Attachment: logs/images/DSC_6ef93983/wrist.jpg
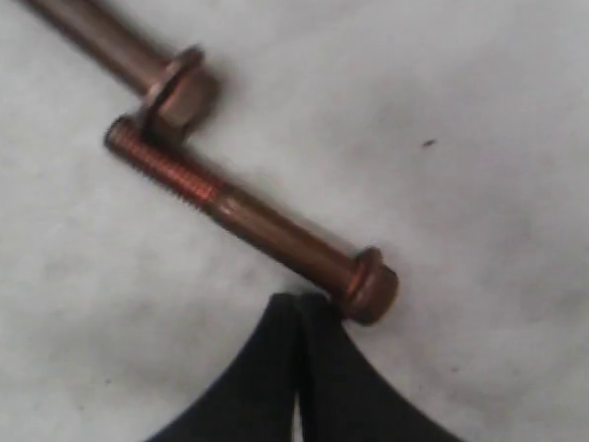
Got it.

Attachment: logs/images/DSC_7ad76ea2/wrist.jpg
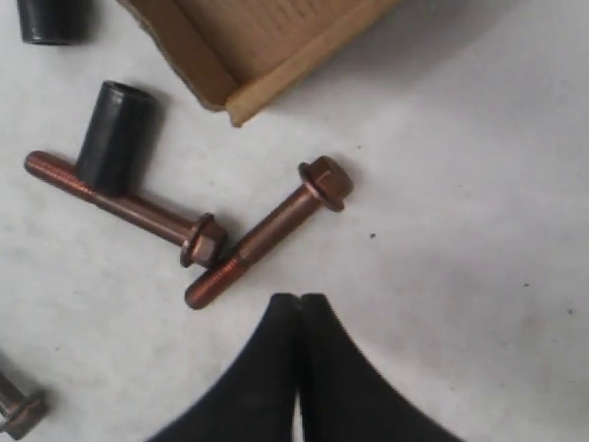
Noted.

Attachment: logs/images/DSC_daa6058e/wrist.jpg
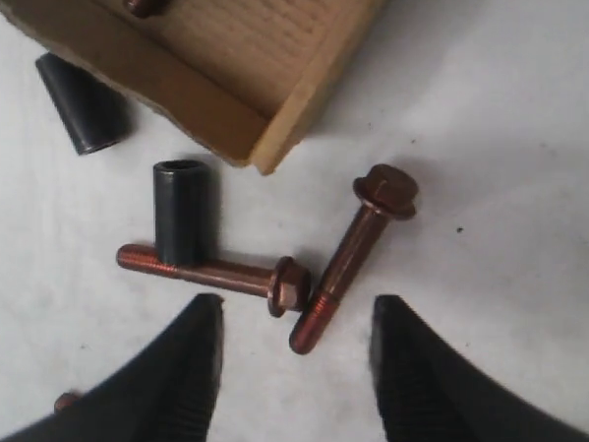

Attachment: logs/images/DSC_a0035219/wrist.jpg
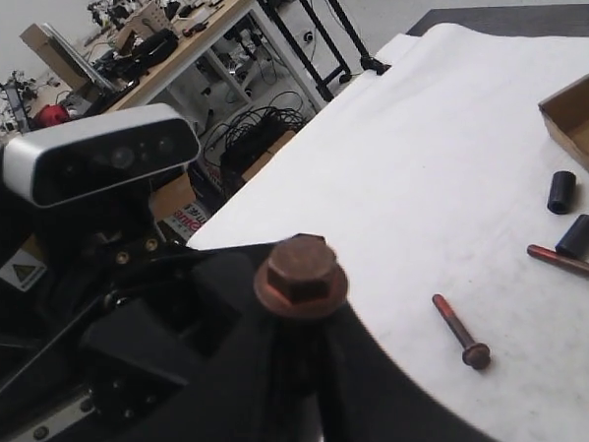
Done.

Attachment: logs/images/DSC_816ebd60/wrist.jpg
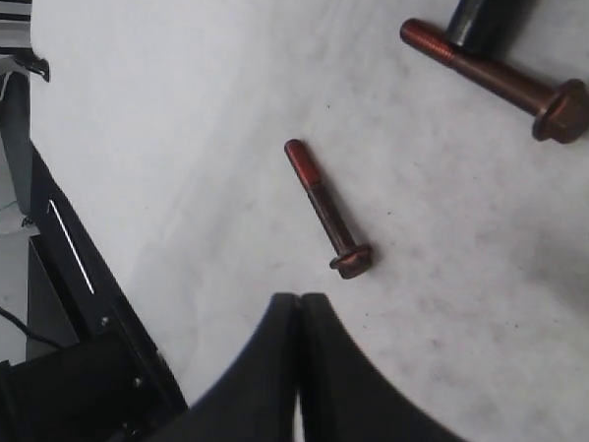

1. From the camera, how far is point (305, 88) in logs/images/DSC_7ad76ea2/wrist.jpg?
6.2 inches
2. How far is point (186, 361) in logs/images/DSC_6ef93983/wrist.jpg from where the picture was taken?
5.2 inches
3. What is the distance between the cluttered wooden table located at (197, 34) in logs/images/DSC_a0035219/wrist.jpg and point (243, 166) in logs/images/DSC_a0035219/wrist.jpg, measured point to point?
24.6 inches
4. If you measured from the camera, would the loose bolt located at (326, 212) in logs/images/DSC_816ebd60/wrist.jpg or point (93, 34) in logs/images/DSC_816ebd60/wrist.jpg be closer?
the loose bolt located at (326, 212) in logs/images/DSC_816ebd60/wrist.jpg
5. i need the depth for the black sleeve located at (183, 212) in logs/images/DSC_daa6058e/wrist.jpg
6.3 inches
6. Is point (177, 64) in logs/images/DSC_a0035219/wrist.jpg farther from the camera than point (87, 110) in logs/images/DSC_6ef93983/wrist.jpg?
yes
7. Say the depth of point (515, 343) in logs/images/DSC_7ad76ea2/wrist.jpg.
6.7 inches
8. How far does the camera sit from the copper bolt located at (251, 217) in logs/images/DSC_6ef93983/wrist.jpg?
4.2 inches
